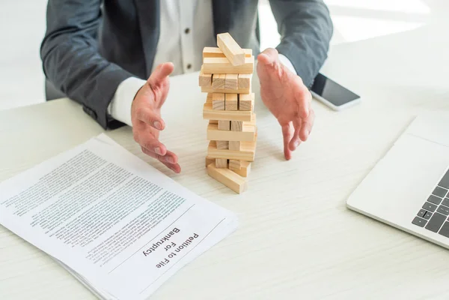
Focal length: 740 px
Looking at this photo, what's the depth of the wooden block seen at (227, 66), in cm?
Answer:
~93 cm.
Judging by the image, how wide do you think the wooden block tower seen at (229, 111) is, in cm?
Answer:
~6 cm.
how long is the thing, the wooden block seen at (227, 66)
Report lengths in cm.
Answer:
~6 cm.
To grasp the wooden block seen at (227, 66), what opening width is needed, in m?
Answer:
~0.02 m.
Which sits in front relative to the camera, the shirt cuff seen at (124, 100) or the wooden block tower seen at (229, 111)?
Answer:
The wooden block tower.
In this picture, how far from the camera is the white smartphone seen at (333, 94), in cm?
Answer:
~119 cm.
